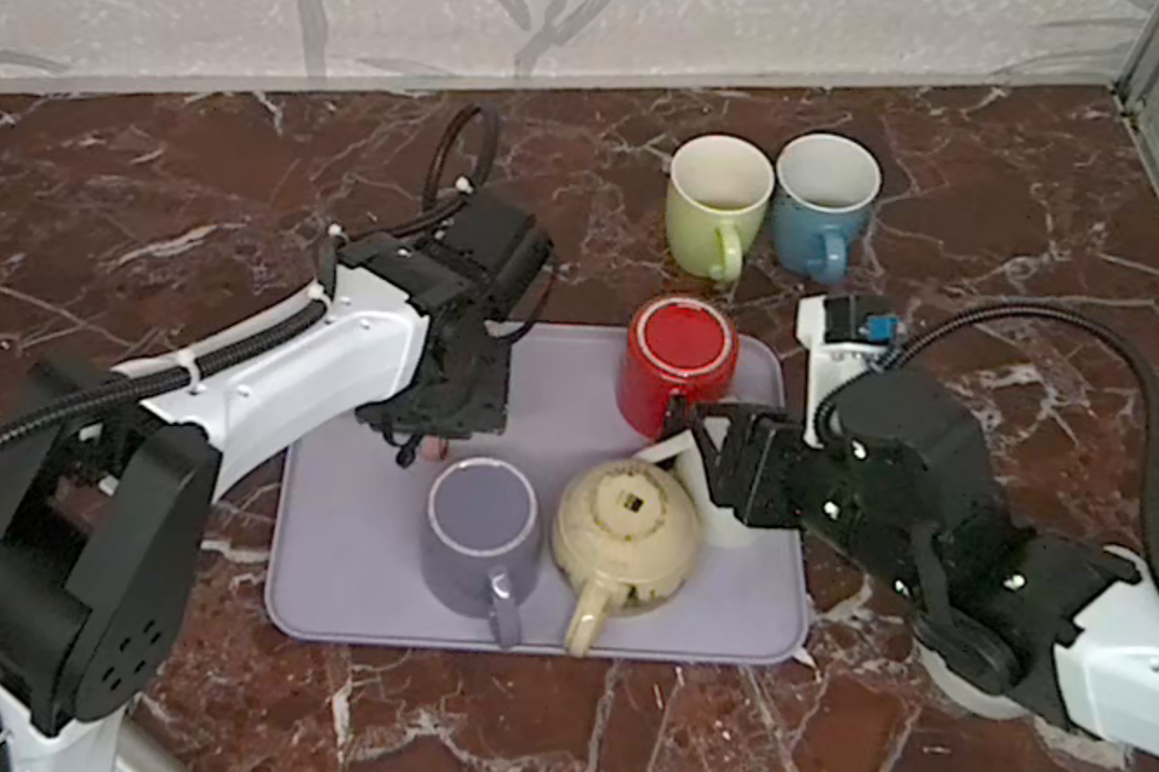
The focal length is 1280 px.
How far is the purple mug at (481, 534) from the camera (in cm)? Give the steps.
Physical span ≈ 10.5 cm
Opposite edges: (481, 454), (481, 614)
Apparent span = 614 - 454 = 160 px
Distance = focal length * physical span / apparent span = 1280 * 10.5 / 160 = 84.0 cm
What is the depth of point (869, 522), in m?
0.696
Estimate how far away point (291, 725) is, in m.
0.858
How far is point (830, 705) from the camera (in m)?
0.870
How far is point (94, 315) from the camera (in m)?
1.084
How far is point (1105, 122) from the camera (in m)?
1.229
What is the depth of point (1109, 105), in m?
1.249
